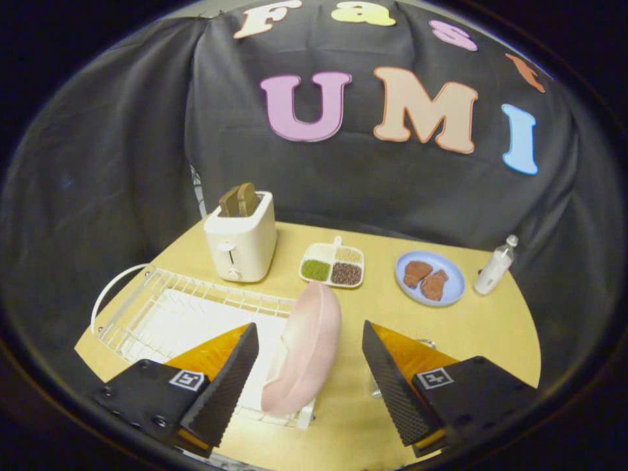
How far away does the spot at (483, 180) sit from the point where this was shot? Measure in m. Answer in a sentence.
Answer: The z-distance from the camera to the spot at (483, 180) is 0.548 meters.
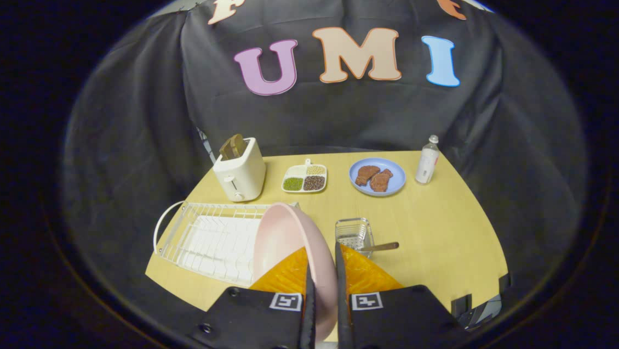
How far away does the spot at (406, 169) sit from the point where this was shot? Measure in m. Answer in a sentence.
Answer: The z-distance from the camera to the spot at (406, 169) is 0.646 meters.
